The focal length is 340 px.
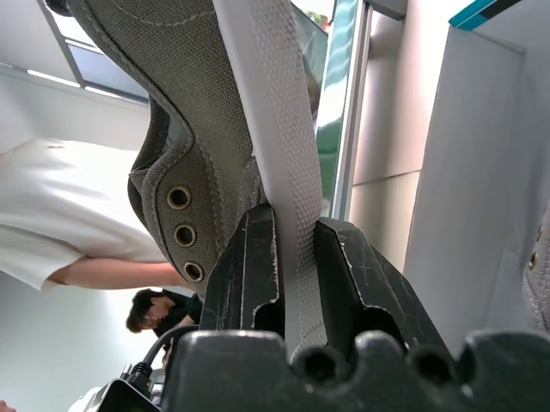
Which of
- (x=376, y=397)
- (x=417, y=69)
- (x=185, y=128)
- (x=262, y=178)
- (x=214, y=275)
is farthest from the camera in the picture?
(x=417, y=69)

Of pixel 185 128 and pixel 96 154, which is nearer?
pixel 185 128

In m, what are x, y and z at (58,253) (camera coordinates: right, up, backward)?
(-0.541, -0.123, -0.847)

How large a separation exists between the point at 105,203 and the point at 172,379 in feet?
3.156

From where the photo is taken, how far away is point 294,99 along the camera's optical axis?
8.2 cm

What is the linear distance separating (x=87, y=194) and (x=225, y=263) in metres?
0.960

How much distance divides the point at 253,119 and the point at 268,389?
58 mm

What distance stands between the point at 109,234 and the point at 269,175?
0.916 metres

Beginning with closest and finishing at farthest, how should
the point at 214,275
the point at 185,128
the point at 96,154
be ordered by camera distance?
1. the point at 214,275
2. the point at 185,128
3. the point at 96,154

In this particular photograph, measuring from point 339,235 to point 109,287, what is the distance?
3.016 ft

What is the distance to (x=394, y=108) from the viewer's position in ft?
1.300

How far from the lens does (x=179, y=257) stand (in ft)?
0.436

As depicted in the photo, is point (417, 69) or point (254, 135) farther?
point (417, 69)

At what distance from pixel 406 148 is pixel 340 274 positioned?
32.9 centimetres

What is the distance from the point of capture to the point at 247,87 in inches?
3.11

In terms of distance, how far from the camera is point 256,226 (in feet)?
0.261

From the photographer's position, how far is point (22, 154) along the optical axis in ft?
2.911

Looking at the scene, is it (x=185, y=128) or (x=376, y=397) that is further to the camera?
(x=185, y=128)

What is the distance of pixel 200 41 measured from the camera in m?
0.099

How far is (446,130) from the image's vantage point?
0.695ft

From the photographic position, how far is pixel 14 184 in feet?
2.758

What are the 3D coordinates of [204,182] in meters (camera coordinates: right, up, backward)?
(-0.024, 0.008, -0.122)

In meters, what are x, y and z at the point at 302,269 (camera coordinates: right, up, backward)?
(0.008, -0.018, -0.095)
